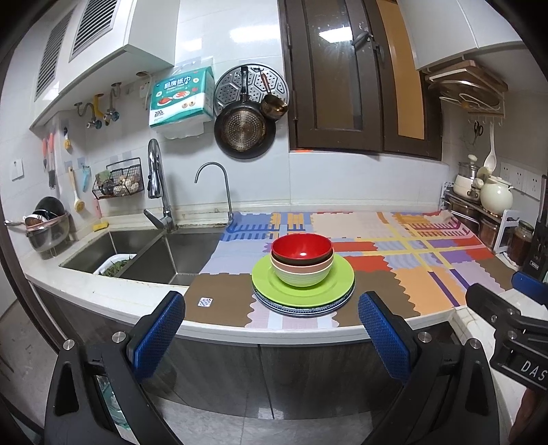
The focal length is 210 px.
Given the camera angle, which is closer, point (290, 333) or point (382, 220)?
point (290, 333)

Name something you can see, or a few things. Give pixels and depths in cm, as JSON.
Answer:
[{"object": "pale green bowl", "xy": [303, 277], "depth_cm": 37.0}, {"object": "patchwork mat", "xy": [411, 267], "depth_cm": 44.3}, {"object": "green plate", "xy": [267, 282], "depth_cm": 41.6}, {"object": "sink", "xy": [144, 253], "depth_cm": 63.9}, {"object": "plates", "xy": [303, 301], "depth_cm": 35.5}, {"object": "red bowl", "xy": [301, 248], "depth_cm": 44.0}]

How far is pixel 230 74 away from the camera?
0.605m

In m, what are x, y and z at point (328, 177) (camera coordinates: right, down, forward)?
(0.217, -0.210, 0.762)

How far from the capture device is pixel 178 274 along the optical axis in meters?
0.829

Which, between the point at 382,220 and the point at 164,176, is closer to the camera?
the point at 382,220

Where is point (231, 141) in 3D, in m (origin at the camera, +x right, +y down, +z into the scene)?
(-0.142, -0.325, 0.685)

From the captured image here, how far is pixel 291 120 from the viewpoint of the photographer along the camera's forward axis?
28.66 inches

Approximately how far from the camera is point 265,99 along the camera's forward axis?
0.577 metres

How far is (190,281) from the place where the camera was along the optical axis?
0.795m

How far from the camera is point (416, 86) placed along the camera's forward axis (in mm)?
602

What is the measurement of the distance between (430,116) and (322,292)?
944mm

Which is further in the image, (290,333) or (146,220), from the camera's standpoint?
(146,220)

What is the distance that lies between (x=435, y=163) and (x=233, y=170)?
2.859 feet

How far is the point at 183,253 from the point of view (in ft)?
2.615

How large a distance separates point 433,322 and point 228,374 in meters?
0.464

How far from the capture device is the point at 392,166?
2.344 feet

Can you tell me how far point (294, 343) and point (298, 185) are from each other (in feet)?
1.941
